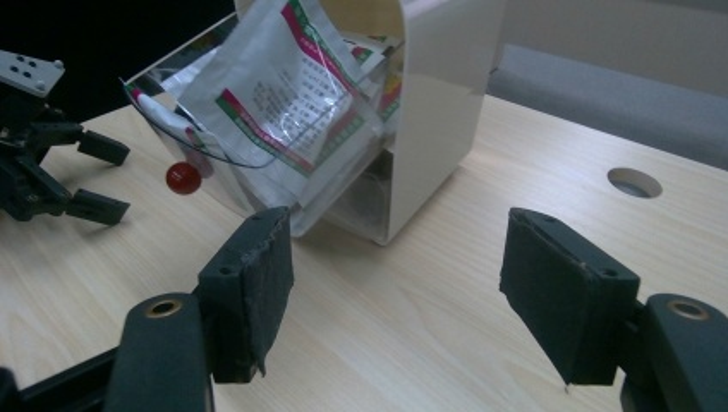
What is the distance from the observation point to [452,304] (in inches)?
10.62

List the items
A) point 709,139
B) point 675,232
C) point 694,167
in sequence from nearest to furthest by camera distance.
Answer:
1. point 675,232
2. point 694,167
3. point 709,139

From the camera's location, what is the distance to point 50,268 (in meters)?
0.29

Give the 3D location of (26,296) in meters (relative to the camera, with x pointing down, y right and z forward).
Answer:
(0.066, -0.247, 0.272)

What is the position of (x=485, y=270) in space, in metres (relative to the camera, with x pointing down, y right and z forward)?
(0.051, 0.095, 0.292)

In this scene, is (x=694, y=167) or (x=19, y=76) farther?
(x=694, y=167)

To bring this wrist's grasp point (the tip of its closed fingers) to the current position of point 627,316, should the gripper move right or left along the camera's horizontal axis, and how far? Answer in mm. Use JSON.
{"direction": "right", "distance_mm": 40}

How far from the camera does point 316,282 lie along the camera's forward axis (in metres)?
0.28

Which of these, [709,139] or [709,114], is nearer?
[709,139]

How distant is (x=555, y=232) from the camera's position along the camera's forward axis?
0.08 meters

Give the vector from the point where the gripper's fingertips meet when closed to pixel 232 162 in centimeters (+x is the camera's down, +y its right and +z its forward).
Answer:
(-2.5, -6.5, 4.8)

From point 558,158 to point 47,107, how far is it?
0.51 metres

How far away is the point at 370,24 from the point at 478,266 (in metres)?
0.21

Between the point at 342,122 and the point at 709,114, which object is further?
the point at 709,114

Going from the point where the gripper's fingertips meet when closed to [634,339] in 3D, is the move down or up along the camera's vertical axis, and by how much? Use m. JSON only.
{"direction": "down", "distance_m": 0.017}

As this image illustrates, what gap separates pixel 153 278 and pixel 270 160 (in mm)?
179

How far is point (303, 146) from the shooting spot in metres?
0.18

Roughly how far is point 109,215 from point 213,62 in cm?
23.5

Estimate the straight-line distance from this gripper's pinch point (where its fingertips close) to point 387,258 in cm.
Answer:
19.1

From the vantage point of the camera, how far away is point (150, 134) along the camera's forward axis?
42.6 cm

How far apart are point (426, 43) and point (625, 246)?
9.79 inches

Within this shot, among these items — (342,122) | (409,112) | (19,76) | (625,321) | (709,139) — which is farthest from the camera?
(709,139)

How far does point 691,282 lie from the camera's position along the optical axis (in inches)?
11.23

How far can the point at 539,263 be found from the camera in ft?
0.27

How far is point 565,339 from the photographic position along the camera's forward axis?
0.245ft

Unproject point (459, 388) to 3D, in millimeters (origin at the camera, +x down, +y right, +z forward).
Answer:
(112, 59, 227)

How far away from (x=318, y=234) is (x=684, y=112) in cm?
216.5
